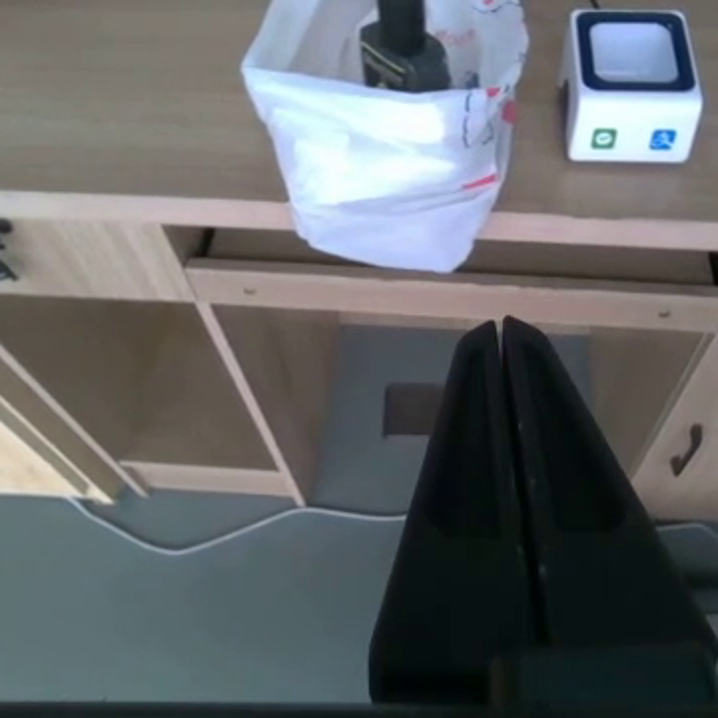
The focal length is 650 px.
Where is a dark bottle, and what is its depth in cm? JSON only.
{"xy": [405, 56], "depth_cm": 45.2}
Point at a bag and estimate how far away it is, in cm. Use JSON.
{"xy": [391, 158], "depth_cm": 42.5}
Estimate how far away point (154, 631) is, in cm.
101.2
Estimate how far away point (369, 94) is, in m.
0.412
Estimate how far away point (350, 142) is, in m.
0.426
